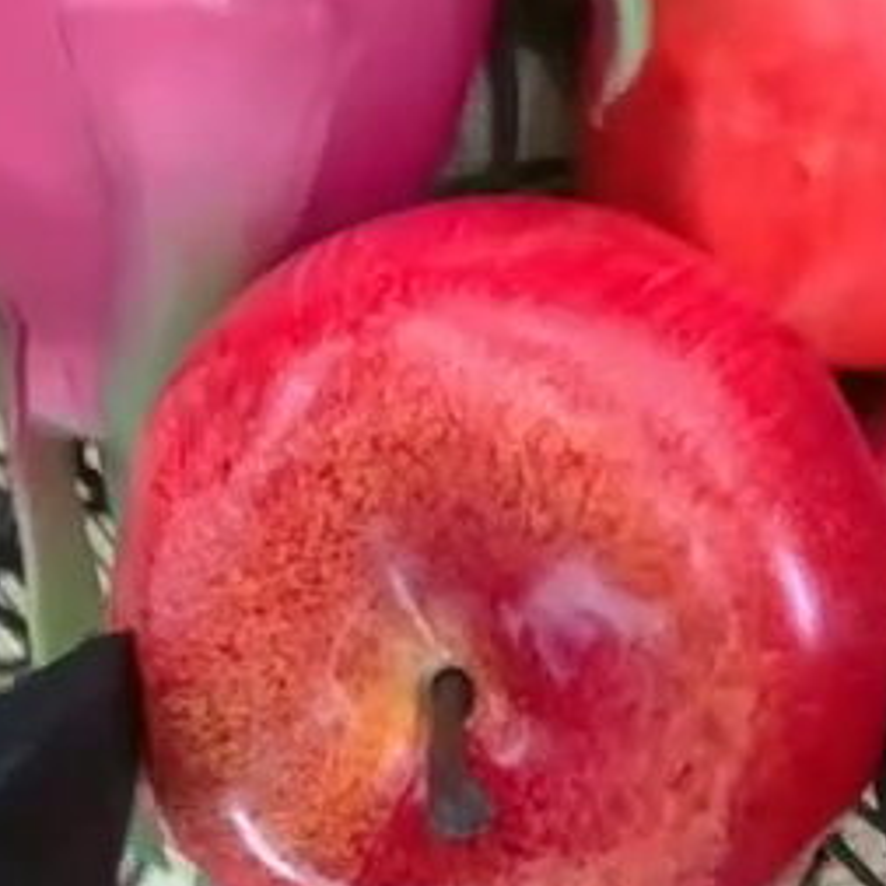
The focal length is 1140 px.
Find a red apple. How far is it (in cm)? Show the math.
Position in the image: (502, 593)
Opposite edges: (212, 333), (786, 878)
Size in the image = sqrt((786 - 212)**2 + (878 - 333)**2) = 792 px
True size ~ 6.8 cm
Distance = focal length * true size / size in the image = 1140 * 6.8 / 792 = 9.8 cm
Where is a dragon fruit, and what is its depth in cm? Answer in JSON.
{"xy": [117, 64], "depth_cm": 11.1}
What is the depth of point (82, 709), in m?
0.089
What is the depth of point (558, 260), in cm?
9.5
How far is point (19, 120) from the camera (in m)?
0.116
